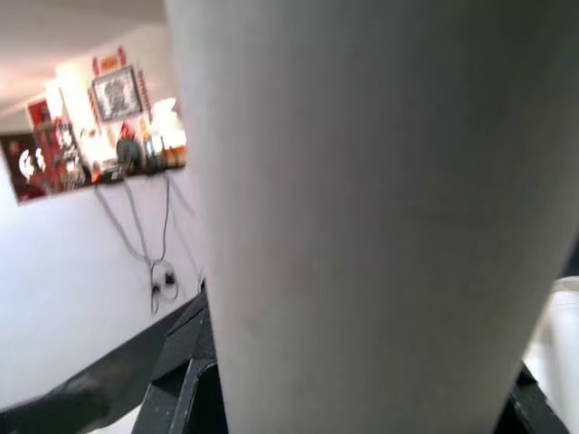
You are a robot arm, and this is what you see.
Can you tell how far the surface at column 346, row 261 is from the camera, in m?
0.044 metres
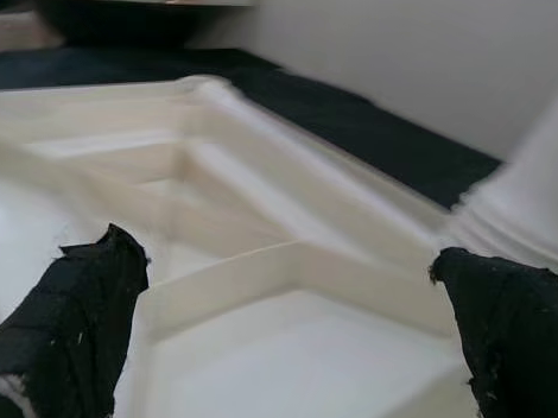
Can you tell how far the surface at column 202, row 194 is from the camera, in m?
0.367 metres
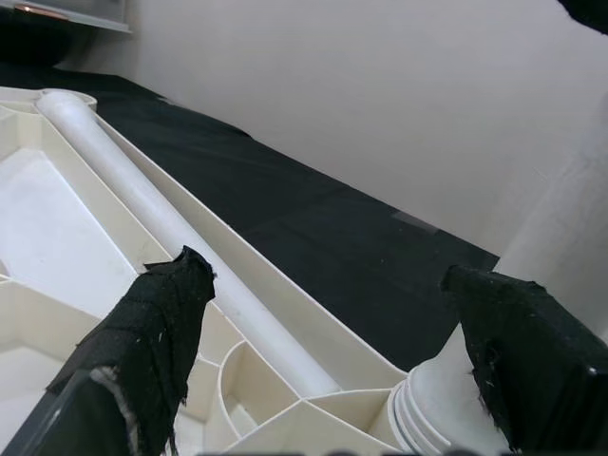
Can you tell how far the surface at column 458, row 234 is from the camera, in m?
0.515 metres
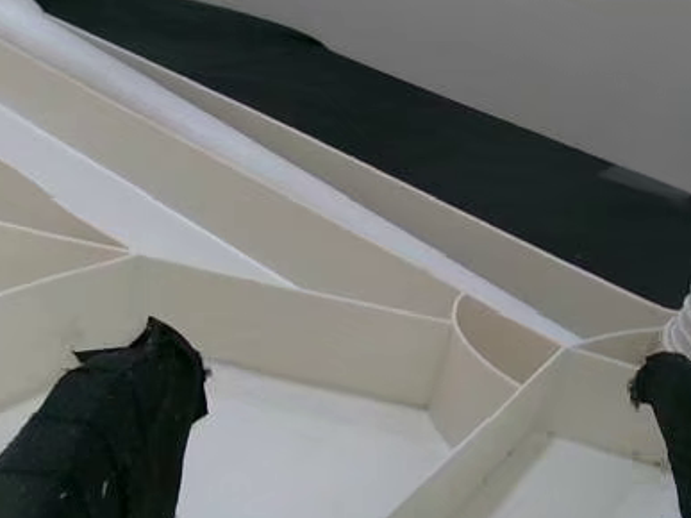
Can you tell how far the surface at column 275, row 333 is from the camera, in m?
0.240 metres
